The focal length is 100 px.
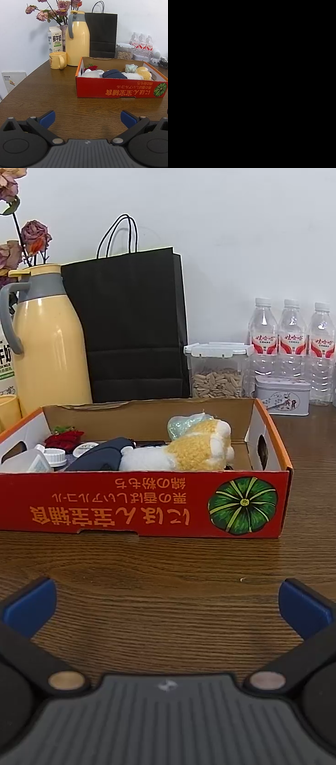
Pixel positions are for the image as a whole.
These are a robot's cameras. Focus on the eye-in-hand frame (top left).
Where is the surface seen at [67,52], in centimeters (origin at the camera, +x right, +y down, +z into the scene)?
(-9.4, -17.8, 55.2)

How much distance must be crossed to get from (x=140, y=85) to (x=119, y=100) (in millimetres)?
83

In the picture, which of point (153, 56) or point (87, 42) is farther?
point (153, 56)

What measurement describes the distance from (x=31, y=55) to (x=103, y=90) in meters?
0.82

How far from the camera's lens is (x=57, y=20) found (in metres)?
0.57

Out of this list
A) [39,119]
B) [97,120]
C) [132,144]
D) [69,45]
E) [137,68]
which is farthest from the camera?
[69,45]

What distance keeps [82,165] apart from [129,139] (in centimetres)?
3.8

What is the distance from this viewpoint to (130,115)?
11.0 centimetres

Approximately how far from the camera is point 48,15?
1.697 ft

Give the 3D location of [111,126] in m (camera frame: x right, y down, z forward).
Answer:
(0.063, 0.100, 0.220)

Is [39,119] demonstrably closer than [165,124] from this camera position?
No

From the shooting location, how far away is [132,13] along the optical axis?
578 millimetres

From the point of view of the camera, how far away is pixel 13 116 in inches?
9.31

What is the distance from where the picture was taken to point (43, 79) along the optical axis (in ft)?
1.44

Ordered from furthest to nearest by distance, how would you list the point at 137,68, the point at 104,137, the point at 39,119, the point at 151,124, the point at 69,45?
the point at 69,45 → the point at 137,68 → the point at 104,137 → the point at 39,119 → the point at 151,124

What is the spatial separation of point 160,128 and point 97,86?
231 mm

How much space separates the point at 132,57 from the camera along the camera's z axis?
0.67 m

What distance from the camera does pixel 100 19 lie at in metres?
0.56

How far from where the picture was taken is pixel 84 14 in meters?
0.48

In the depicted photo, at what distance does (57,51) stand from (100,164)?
66.3cm

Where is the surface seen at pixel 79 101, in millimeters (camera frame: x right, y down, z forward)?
(-15, 51, 305)

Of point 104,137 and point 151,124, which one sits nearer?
point 151,124

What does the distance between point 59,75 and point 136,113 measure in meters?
0.36
